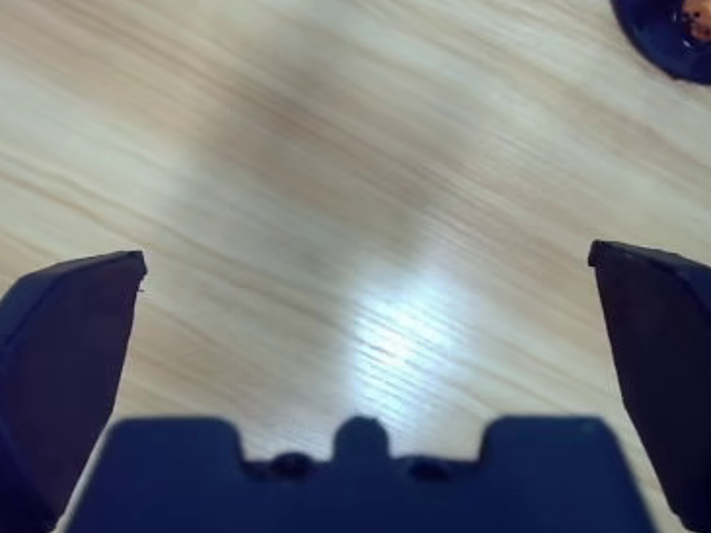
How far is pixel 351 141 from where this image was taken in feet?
0.937

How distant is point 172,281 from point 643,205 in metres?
0.239

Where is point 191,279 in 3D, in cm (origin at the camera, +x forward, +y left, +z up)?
(28.6, 8.0, -0.6)

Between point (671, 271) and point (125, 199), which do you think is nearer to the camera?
point (671, 271)

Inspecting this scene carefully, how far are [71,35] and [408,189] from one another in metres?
0.176

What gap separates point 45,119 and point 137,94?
4.5cm

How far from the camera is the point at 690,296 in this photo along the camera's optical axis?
8.5 centimetres

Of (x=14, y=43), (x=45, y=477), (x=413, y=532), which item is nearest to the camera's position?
(x=413, y=532)

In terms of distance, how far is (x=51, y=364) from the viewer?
0.085 meters

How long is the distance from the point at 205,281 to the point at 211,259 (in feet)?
0.036

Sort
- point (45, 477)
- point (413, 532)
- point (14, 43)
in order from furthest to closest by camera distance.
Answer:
point (14, 43)
point (45, 477)
point (413, 532)

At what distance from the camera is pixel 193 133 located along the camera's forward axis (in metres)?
0.284

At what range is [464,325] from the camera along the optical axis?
29.0 centimetres

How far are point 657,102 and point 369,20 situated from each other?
149 millimetres

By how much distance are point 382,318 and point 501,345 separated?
0.204 ft

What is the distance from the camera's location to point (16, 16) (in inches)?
11.01

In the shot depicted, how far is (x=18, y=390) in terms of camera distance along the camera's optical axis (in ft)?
0.252

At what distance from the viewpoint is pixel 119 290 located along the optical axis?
0.108 m

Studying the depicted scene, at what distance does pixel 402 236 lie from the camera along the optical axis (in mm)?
288

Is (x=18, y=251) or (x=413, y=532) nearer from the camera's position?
(x=413, y=532)

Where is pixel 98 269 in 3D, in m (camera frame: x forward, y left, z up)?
(0.100, 0.044, -0.001)

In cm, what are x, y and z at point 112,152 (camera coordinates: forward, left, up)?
(28.3, 11.7, 5.5)

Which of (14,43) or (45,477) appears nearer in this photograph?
(45,477)
